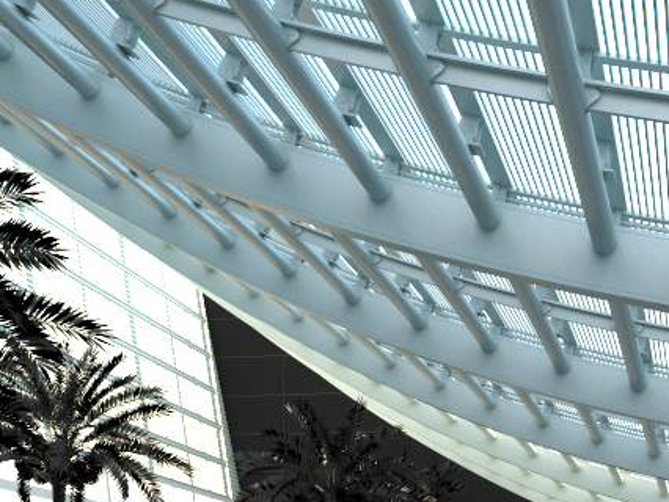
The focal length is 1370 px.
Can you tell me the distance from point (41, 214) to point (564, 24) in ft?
93.7

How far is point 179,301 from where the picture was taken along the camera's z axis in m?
43.3

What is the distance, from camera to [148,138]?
493 inches

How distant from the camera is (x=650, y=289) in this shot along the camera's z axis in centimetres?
1102

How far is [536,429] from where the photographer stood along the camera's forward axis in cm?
2310

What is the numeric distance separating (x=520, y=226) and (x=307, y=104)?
8.01ft

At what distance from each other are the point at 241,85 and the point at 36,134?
8895mm

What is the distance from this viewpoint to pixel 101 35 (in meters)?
10.7

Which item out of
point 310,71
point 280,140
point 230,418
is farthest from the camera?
point 230,418

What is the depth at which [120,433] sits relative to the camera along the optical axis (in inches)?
1070

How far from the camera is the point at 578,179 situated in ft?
31.4

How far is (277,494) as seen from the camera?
2969 centimetres

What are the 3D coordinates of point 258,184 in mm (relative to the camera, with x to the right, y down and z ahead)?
(-649, -536, 12135)

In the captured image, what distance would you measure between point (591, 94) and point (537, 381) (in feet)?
29.9

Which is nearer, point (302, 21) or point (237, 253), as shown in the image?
point (302, 21)

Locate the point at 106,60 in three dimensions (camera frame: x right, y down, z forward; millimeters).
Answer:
(-1723, -1381, 10975)

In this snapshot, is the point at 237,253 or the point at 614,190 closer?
the point at 614,190

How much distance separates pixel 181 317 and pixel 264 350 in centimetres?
330

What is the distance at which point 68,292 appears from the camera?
3480cm

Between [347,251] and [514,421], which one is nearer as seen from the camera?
[347,251]

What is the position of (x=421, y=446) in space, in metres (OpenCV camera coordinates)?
(2.72, 5.98, 42.65)

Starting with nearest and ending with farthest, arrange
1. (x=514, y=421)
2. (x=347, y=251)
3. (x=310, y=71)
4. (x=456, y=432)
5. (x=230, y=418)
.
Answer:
(x=310, y=71) < (x=347, y=251) < (x=514, y=421) < (x=456, y=432) < (x=230, y=418)

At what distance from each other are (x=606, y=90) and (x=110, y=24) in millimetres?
4600
